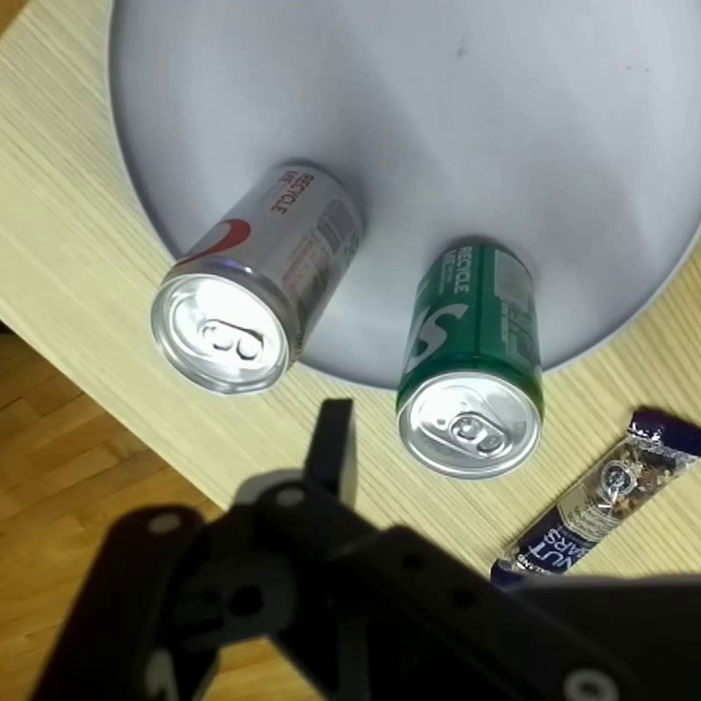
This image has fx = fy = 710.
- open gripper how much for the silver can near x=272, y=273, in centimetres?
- approximately 5.3 centimetres
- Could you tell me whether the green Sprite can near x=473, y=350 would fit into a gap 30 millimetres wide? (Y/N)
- N
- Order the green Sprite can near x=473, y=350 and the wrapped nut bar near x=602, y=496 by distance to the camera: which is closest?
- the green Sprite can
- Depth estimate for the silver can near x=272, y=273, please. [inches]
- approximately 10.0 inches
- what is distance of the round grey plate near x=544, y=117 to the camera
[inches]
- approximately 11.8 inches
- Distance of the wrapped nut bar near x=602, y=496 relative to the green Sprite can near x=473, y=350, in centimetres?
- approximately 17.8 centimetres
